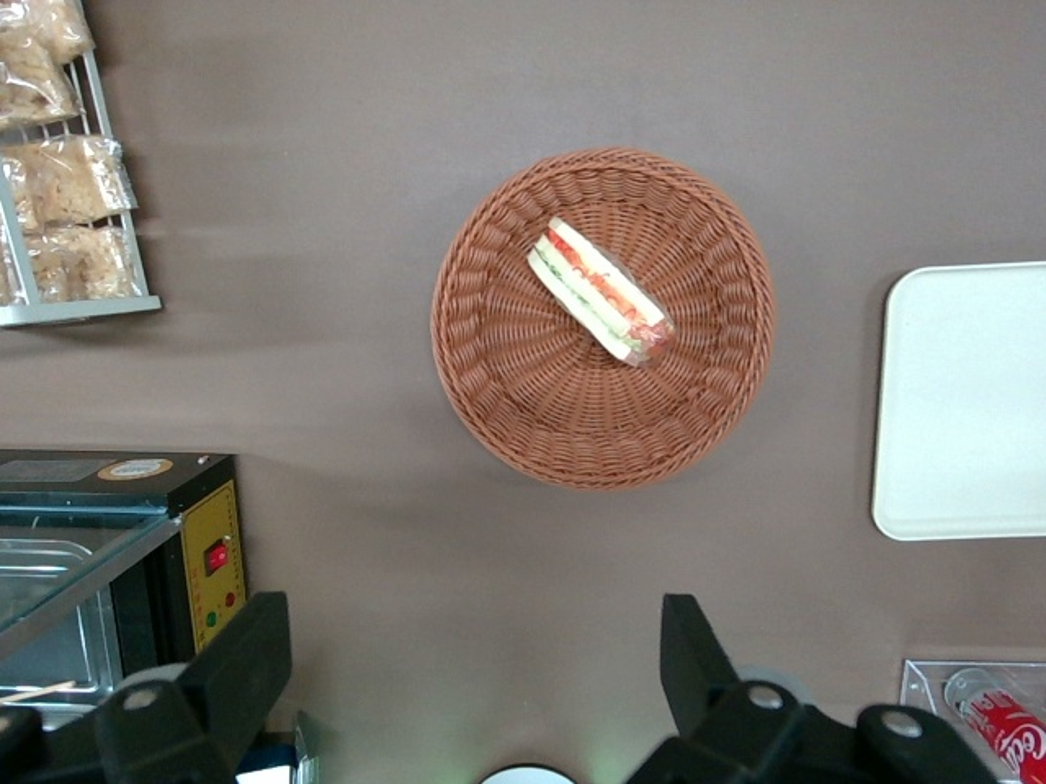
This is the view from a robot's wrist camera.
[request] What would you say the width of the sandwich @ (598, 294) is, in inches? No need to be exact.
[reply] 2 in
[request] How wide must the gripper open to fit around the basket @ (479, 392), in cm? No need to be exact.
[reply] 29 cm
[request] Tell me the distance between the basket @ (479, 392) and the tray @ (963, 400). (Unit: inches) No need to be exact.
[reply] 18 in
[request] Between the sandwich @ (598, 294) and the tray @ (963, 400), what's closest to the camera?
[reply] the sandwich
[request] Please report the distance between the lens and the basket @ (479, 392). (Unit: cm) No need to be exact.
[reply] 58 cm
